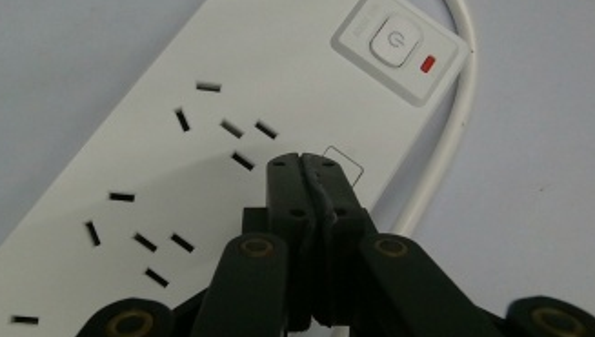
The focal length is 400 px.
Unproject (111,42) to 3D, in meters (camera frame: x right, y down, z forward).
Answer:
(-0.071, -0.048, 0.149)

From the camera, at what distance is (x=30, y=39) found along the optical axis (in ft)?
0.470

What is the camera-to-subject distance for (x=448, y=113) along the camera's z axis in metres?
0.164

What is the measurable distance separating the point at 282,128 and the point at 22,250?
0.085 metres

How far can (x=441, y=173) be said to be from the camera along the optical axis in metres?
0.149

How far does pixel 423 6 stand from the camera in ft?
0.571

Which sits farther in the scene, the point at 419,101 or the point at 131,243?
the point at 419,101

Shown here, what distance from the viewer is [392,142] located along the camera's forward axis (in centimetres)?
13.3

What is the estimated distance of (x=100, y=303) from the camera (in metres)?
0.108

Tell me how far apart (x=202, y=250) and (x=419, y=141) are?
0.095m

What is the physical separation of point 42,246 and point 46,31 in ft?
0.281

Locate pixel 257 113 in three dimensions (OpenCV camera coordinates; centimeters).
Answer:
(-1.3, -1.7, 12.8)

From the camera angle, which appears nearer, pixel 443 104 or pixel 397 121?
pixel 397 121

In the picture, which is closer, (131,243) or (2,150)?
(131,243)

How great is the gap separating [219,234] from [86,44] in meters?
0.092

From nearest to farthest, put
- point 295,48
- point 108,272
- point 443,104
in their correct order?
point 108,272
point 295,48
point 443,104

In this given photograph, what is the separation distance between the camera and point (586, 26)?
18.7cm

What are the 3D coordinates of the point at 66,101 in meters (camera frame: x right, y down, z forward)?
(-0.086, -0.025, 0.142)

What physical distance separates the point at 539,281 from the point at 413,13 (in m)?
0.115

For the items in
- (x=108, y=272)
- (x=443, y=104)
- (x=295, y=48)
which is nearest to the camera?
(x=108, y=272)

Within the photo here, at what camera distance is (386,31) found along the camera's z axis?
0.138 m

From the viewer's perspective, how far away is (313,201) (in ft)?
0.284

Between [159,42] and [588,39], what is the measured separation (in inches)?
7.33
